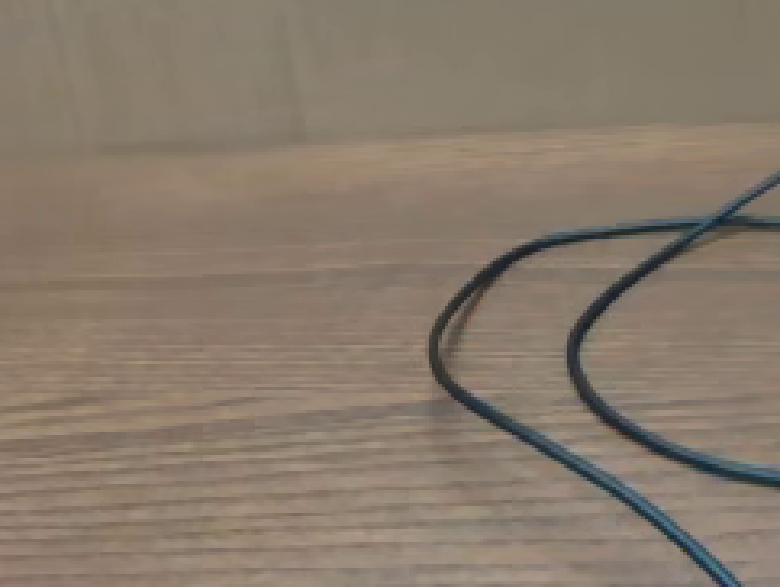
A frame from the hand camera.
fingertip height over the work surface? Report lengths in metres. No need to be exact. about 0.18m
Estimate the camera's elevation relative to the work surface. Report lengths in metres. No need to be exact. about 0.26m
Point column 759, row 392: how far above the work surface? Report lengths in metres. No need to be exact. about 0.00m
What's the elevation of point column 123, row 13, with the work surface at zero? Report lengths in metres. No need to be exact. about 0.09m
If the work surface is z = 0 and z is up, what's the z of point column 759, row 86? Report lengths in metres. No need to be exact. about 0.02m
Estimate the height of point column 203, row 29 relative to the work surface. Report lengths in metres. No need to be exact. about 0.07m
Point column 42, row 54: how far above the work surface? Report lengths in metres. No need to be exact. about 0.07m
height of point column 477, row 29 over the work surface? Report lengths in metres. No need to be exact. about 0.06m
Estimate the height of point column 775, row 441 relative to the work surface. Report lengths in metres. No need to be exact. about 0.00m
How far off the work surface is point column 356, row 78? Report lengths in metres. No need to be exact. about 0.04m
